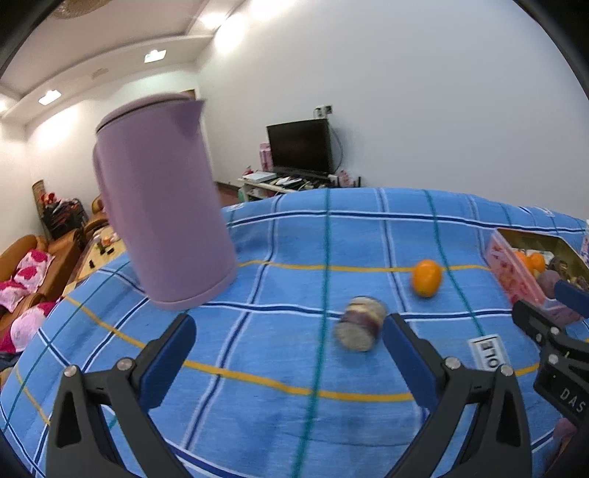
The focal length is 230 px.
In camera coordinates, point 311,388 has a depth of 5.6 inches.
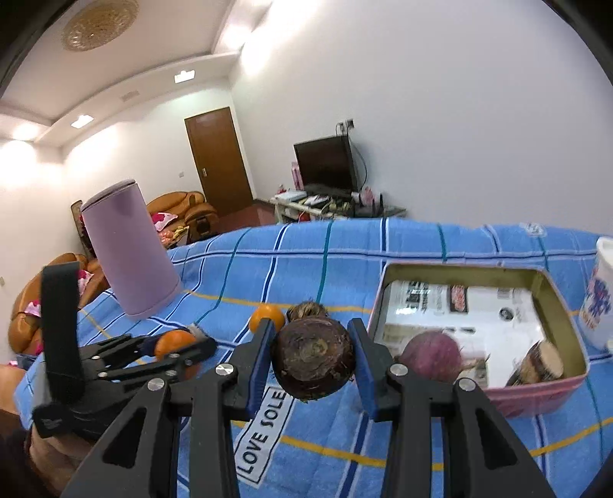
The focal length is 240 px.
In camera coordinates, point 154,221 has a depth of 116.0 inches.
